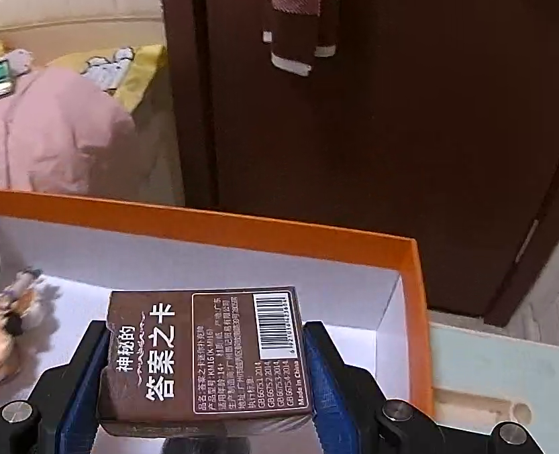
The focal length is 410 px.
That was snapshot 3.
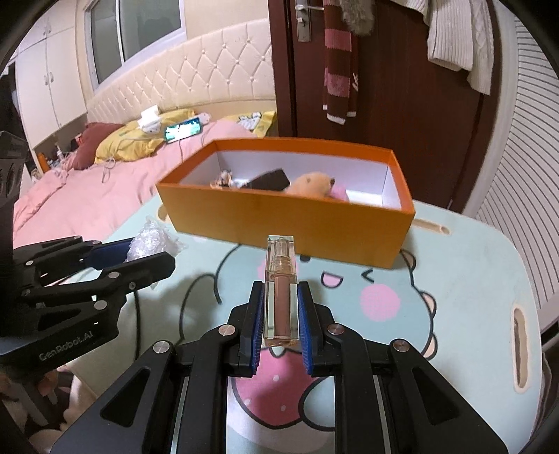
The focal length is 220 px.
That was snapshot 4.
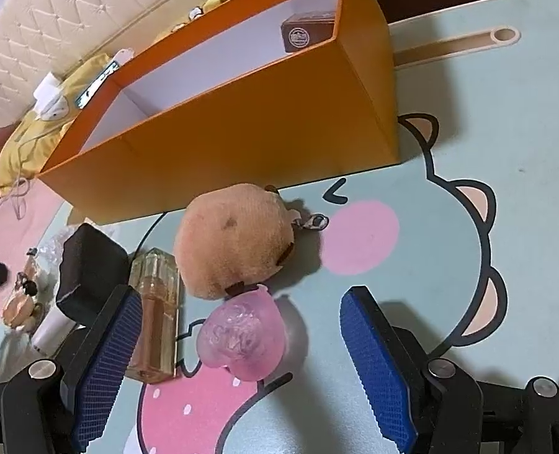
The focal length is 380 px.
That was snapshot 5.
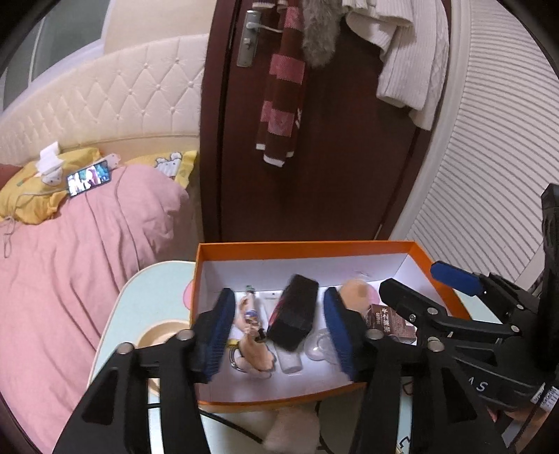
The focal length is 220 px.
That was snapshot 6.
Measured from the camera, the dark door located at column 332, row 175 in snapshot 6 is 0.696 m away.
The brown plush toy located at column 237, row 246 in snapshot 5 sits 0.151 m from the camera.
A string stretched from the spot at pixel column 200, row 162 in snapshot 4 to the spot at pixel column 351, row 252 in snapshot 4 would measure 0.212 m.
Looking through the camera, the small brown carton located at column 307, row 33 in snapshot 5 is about 0.207 m away.
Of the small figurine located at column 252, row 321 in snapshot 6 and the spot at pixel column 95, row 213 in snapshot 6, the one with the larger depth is the spot at pixel column 95, row 213 in snapshot 6.
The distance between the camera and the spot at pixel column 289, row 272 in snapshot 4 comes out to 0.125 m.
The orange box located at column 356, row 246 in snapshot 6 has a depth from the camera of 0.202 m.
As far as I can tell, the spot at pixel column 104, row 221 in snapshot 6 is 0.353 m from the camera.
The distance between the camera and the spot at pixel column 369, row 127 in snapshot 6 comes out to 0.588 m.
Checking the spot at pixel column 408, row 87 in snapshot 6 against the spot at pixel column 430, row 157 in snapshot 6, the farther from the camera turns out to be the spot at pixel column 430, row 157 in snapshot 6.
